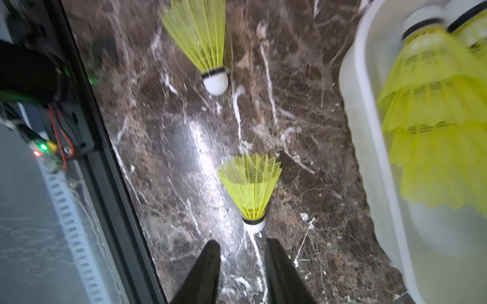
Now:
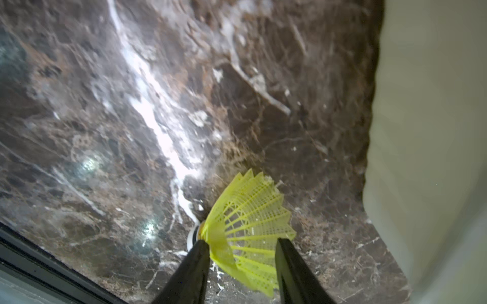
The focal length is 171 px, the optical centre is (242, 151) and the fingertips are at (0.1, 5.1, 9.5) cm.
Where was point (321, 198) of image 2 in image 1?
[346, 236]
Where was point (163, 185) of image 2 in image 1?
[240, 215]
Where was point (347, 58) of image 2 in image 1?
[340, 147]
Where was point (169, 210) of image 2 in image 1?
[240, 234]
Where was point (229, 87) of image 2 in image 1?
[283, 160]
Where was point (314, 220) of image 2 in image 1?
[345, 258]
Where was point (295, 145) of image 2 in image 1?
[320, 192]
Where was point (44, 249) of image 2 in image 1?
[153, 261]
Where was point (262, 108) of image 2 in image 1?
[299, 170]
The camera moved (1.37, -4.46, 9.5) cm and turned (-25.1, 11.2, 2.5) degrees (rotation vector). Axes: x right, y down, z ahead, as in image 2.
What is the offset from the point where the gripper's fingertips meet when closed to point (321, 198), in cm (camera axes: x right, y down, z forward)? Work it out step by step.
In image 1: (346, 236)
Lens distortion: small
With the camera's turn undone = (346, 236) rotated by (25.1, -11.2, -2.5) degrees = (298, 148)
Disparity in y = 148 - 198 = -50 px
Pixels from centre = 148 - 151 = -3 px
Depth = (focal length * move down - pixels from centre * move ahead) / disparity = (171 * (-4.46) - (-3) * 9.5) / (-50) = (-762.66 - (-28.5)) / (-50) = -734.16 / (-50) = 14.7 cm
Right of the camera = (x - centre x) * depth / focal length = (321 - 242) * 14.7 / 171 = 6.8 cm
Down from the camera = (y - centre y) * depth / focal length = (198 - 151) * 14.7 / 171 = 4.0 cm
From the fingertips = (right, down, depth) - fingertips = (6.8, 4.0, 14.7) - (0.1, 5.1, 9.5) = (6.7, -1.1, 5.2) cm
Between the fingers? no
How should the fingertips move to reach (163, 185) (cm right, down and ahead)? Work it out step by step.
In image 1: (240, 215)
Lens distortion: small, but non-square pixels can throw off triangulation
Depth by eye ≈ 12.6 cm
Right of the camera = (x - centre x) * depth / focal length = (163 - 242) * 12.6 / 171 = -5.8 cm
Down from the camera = (y - centre y) * depth / focal length = (185 - 151) * 12.6 / 171 = 2.5 cm
From the fingertips = (right, down, depth) - fingertips = (-5.8, 2.5, 12.6) - (0.1, 5.1, 9.5) = (-5.9, -2.6, 3.1) cm
Between the fingers? no
